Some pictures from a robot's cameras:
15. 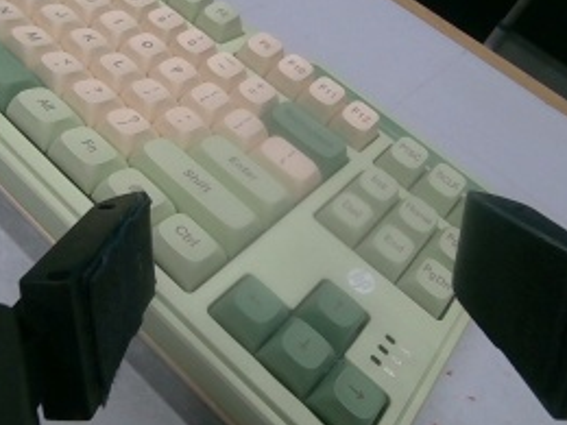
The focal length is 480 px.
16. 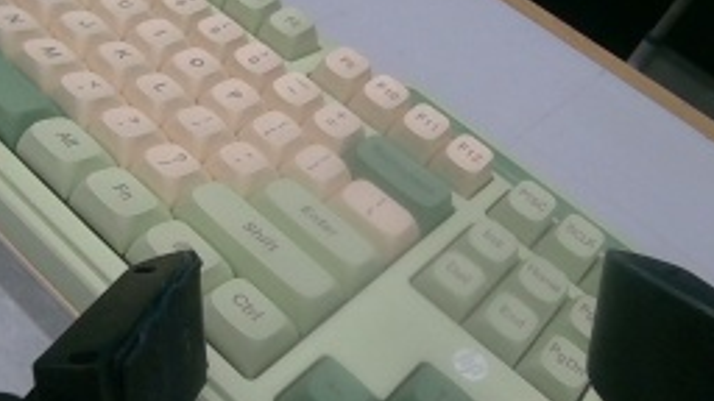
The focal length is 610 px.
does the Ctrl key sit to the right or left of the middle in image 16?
left
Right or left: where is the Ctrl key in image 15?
left
